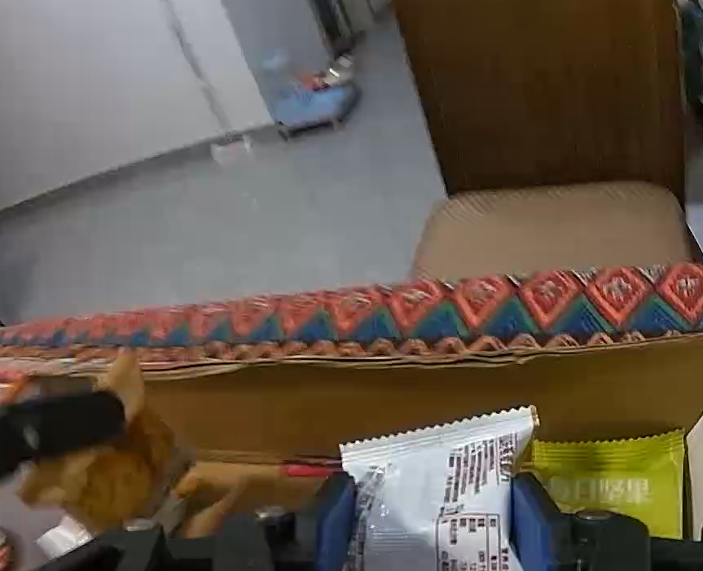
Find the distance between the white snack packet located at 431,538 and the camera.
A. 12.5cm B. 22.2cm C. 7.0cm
A
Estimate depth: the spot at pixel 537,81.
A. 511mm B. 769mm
B
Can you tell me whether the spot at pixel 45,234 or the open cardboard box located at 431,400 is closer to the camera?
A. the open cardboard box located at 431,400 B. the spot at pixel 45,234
A
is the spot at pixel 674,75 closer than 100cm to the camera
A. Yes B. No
A
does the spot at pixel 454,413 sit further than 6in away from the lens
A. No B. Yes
B
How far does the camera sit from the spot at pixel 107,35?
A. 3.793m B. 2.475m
B
